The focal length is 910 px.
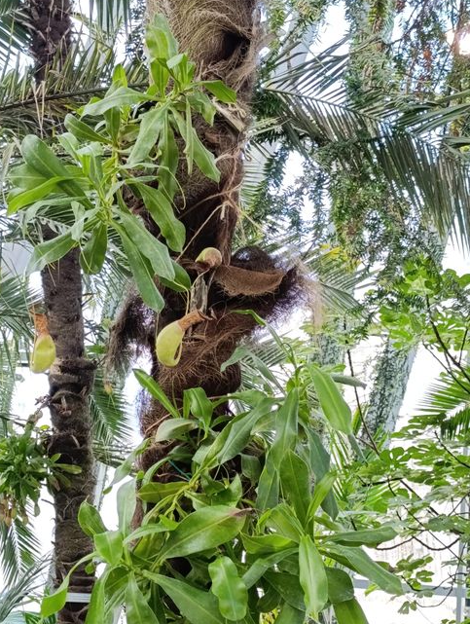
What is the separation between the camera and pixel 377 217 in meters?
2.98

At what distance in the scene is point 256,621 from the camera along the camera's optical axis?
4.60 feet

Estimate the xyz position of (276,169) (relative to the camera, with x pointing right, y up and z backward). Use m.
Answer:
(0.14, 0.49, -3.11)

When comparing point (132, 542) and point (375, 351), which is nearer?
point (132, 542)

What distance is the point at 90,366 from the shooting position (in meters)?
4.36

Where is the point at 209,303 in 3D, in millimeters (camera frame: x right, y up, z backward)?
(-44, 15, -1569)

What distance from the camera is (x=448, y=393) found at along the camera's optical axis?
5.12 m

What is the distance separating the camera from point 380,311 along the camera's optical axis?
3.38 m

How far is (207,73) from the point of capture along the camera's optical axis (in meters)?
1.67

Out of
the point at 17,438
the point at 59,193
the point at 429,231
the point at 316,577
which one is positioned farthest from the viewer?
the point at 17,438

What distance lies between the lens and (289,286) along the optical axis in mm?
1674

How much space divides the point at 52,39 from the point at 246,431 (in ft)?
11.7

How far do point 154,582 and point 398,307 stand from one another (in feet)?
6.16

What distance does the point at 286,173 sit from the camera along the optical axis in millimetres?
3186

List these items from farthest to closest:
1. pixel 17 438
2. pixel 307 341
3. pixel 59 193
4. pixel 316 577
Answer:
pixel 307 341 → pixel 17 438 → pixel 59 193 → pixel 316 577

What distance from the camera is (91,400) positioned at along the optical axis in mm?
5956

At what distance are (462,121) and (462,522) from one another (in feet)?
6.75

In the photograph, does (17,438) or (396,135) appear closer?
(396,135)

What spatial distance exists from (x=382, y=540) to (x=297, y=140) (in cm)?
214

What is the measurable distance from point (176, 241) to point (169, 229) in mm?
23

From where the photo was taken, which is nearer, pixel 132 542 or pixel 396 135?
pixel 132 542

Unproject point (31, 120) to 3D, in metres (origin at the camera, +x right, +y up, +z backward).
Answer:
(-0.89, 0.84, -3.96)

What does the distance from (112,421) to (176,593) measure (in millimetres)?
5101
